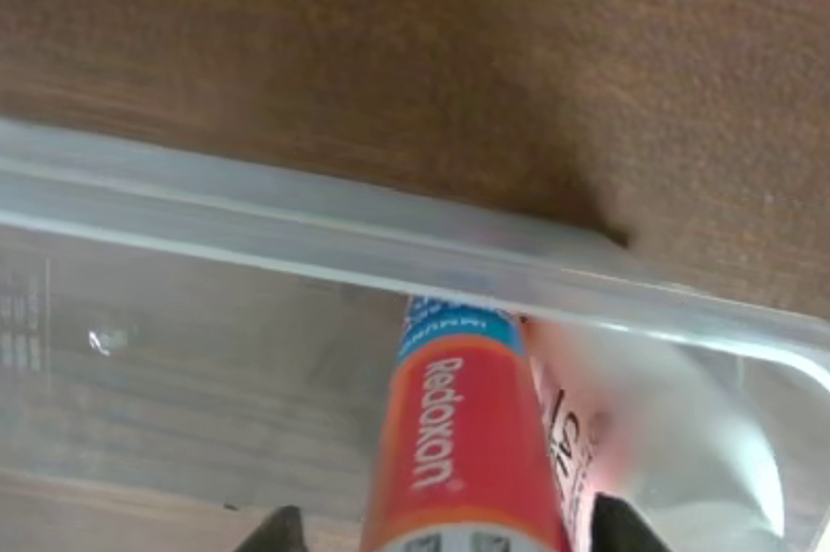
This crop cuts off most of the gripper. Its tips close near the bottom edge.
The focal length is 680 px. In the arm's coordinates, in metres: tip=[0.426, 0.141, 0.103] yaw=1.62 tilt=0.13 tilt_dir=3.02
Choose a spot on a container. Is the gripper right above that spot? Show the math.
Container: pixel (82, 321)
Where the gripper would land: (415, 301)
Gap right in the picture ≈ -0.099 m
Gap up in the picture ≈ -0.007 m
Picture right, in the arm's axes = (cos(yaw), sin(yaw)) = (cos(1.62), sin(1.62)) = (-0.049, 0.999)
Picture up, in the arm's axes = (-sin(yaw), cos(yaw)) = (-0.999, -0.049)
Move = gap right · picture right + gap up · picture up = -0.099 · (-0.049, 0.999) + (-0.007) · (-0.999, -0.049) = (0.012, -0.099) m
New position = tip + move = (0.426, 0.141) + (0.012, -0.099) = (0.438, 0.042) m
Distance to move = √(0.012² + (-0.099)²) = 0.100 m
Lined up (within 0.02 m)? 0.100 ≥ 0.02, so no
